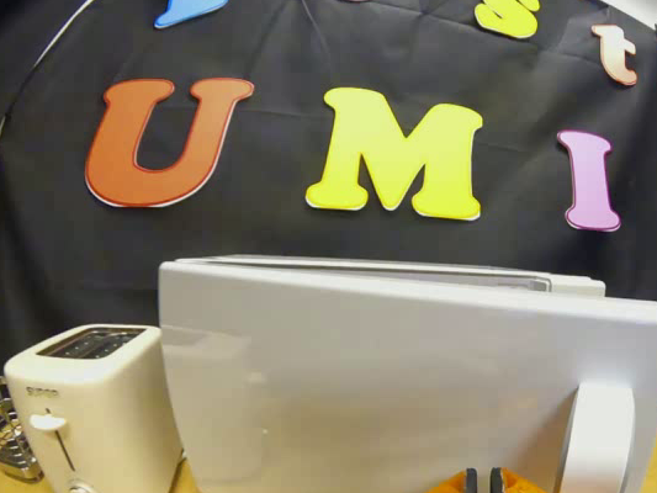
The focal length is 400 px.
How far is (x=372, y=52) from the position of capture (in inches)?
30.75

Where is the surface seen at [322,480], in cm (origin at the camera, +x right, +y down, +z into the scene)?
(-1.6, 14.0, 18.4)

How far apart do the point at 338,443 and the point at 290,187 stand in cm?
60.3

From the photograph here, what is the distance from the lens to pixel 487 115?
782mm

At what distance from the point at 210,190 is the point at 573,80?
0.892 metres

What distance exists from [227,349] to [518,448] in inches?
6.50

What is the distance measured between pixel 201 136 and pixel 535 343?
28.62 inches

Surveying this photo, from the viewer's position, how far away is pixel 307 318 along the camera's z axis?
18.4 centimetres

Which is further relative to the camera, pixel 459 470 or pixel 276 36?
pixel 276 36

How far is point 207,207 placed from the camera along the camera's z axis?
698mm

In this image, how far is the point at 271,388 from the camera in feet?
0.653

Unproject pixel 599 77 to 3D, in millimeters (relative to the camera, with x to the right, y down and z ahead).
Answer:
(666, -581, 818)

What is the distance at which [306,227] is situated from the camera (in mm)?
724

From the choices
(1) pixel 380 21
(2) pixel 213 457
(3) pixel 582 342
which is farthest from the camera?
(1) pixel 380 21

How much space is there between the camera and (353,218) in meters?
0.733

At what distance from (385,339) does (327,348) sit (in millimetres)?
31

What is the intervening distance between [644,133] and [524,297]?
108.5cm

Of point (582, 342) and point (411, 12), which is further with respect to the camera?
point (411, 12)

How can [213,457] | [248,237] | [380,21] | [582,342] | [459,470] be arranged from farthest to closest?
[380,21]
[248,237]
[213,457]
[459,470]
[582,342]

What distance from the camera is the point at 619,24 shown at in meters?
0.842

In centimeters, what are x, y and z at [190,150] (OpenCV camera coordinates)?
(-27.5, -20.3, 70.1)

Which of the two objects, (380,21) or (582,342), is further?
(380,21)

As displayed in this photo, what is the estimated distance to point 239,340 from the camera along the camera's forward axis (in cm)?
21.2
